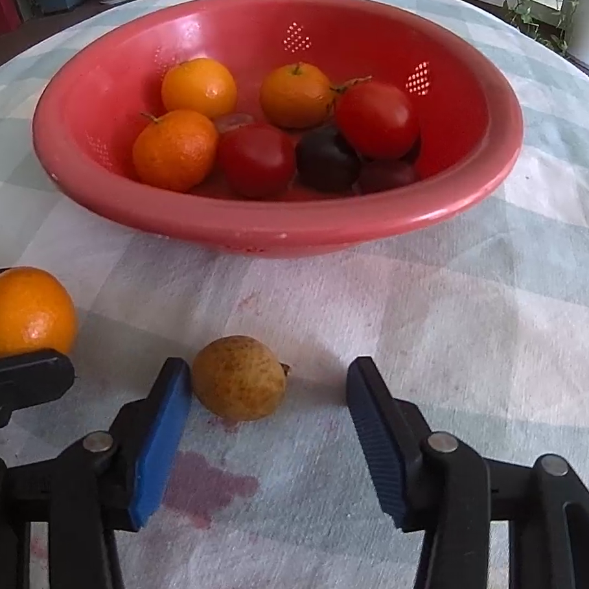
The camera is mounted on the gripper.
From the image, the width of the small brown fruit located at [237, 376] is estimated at 27 mm.
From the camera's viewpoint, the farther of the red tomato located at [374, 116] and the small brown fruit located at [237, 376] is the red tomato.
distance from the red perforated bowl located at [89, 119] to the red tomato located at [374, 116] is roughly 116 mm
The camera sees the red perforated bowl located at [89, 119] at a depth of 148 mm.
